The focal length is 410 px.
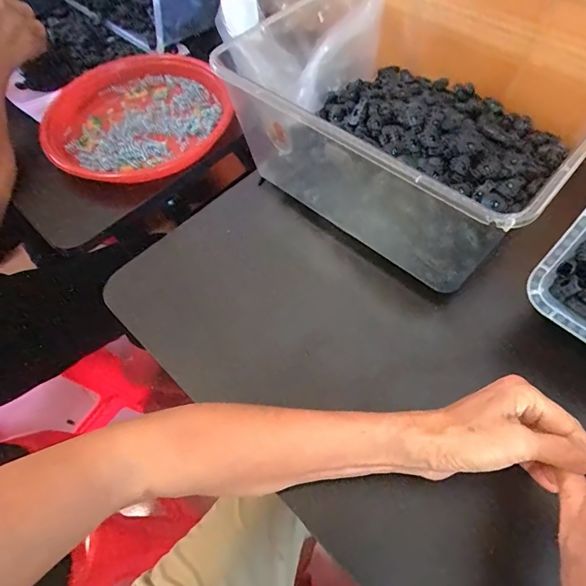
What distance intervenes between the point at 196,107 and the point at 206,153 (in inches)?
3.36

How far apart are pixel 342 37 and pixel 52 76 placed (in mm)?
479

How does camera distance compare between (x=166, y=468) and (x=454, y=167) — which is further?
(x=454, y=167)

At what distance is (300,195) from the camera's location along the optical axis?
449 millimetres

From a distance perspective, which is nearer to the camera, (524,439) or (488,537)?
(524,439)

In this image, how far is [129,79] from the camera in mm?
603

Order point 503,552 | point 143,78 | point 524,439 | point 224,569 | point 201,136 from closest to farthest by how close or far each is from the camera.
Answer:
point 524,439, point 503,552, point 224,569, point 201,136, point 143,78

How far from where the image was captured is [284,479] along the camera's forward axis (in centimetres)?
29.2

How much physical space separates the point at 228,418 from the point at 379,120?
331 millimetres

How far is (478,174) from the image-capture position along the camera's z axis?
14.70 inches

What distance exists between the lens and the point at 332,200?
1.419 feet

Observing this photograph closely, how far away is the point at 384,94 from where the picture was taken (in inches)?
19.56

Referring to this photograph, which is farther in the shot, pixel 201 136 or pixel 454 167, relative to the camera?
pixel 201 136

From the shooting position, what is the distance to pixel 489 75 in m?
0.544

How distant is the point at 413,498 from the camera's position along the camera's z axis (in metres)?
0.332

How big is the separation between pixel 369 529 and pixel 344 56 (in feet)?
1.673

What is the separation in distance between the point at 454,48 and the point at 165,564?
74.8 cm

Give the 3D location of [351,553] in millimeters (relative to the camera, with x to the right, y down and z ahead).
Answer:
(44, 199, 315)

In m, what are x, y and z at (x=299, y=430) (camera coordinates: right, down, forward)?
(0.004, 0.095, 0.285)

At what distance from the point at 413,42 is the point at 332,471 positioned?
563mm

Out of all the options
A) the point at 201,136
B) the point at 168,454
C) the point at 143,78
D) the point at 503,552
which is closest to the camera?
the point at 168,454

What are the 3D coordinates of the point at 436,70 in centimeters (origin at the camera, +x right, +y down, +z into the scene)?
(20.4, -31.5, 58.1)

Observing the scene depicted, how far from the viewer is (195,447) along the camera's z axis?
282 mm
